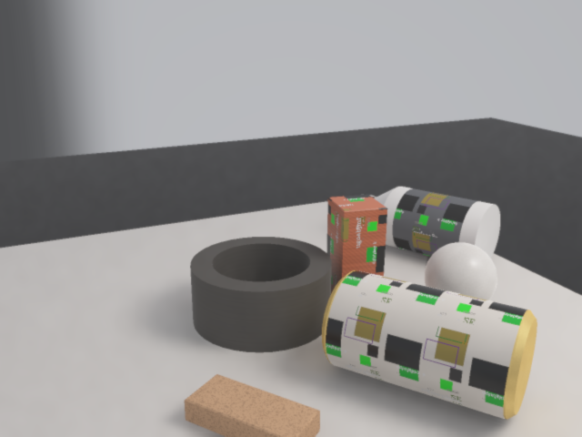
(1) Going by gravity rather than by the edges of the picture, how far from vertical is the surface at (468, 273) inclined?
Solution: around 30 degrees
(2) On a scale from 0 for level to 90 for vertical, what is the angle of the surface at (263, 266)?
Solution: around 90 degrees
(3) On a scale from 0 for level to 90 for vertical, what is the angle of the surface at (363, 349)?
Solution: around 89 degrees
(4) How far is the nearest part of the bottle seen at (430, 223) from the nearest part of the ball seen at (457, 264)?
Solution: around 41 mm
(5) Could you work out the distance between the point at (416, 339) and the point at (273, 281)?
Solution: around 119 mm
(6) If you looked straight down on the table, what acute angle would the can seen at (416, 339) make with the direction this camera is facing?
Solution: around 59 degrees
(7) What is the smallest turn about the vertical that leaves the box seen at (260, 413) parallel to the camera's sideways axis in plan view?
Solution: around 30 degrees
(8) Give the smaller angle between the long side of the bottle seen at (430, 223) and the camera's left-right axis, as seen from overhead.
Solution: around 38 degrees
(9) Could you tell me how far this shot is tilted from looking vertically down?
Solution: around 71 degrees
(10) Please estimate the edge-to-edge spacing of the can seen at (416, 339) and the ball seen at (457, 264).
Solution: around 55 mm
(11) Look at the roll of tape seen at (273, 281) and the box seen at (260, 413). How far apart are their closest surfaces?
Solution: around 53 mm
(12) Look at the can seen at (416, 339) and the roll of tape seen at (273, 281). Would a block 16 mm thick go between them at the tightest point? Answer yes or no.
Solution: yes
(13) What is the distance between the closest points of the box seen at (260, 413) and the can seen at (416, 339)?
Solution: around 47 mm
